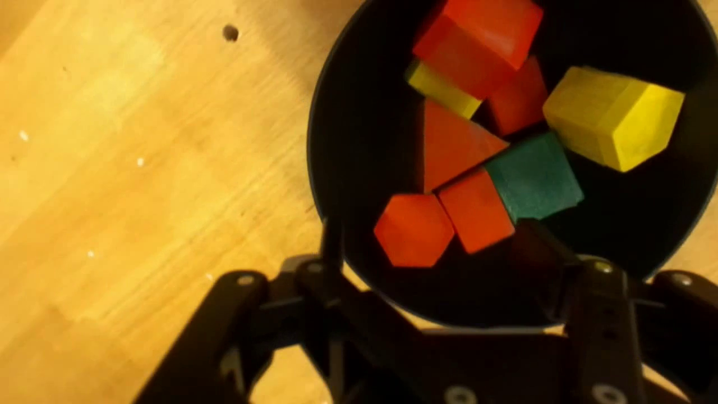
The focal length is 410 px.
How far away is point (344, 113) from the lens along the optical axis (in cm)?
20.2

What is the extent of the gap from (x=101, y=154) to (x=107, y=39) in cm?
7.3

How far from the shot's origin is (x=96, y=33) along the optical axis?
248mm

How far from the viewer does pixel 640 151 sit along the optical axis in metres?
0.181

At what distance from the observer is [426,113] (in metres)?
0.199

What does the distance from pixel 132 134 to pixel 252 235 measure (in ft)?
0.328

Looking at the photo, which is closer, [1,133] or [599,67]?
[599,67]

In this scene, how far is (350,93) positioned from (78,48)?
181mm

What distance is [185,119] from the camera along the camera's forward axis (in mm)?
257

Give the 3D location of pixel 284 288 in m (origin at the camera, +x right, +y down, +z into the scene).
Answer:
(-0.022, 0.024, 0.117)

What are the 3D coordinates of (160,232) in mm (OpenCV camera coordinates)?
(-139, 19, 284)

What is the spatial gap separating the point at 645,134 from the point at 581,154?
0.094ft

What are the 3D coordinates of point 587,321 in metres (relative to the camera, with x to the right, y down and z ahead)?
(0.049, 0.026, 0.090)

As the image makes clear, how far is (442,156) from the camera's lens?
7.89 inches

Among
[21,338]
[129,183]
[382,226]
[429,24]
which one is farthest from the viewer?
[21,338]

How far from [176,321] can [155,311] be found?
17mm

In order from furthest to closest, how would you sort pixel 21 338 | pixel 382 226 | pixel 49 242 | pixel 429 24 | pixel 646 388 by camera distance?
pixel 21 338, pixel 49 242, pixel 382 226, pixel 429 24, pixel 646 388

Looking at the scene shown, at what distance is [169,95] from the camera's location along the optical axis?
254 mm

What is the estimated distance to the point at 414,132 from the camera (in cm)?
23.5

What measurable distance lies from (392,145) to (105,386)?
12.05 inches

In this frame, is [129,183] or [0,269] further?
[0,269]

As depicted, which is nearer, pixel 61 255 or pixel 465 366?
pixel 465 366

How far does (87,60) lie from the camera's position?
25.4cm
